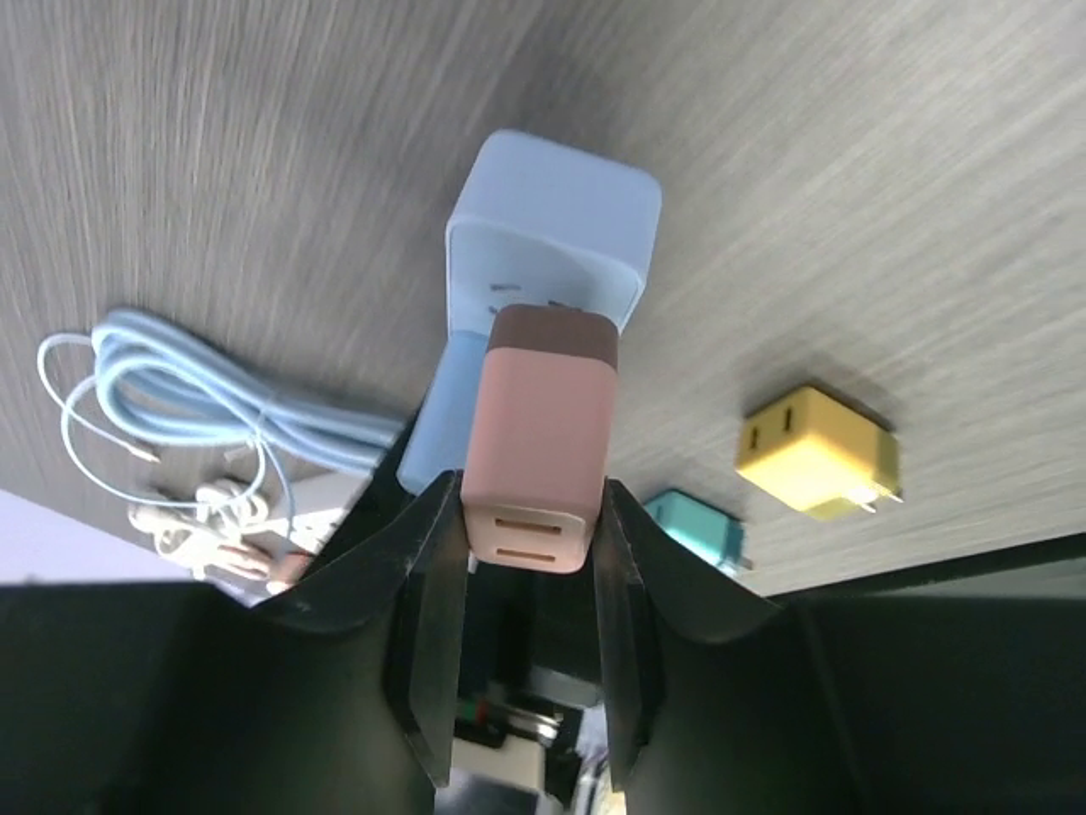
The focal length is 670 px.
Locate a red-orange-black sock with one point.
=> I'd need a view that shows the red-orange-black sock, and this one doesn't.
Looking at this picture, how long is the plug at pixel (540, 408) (m)?
=> 0.054 m
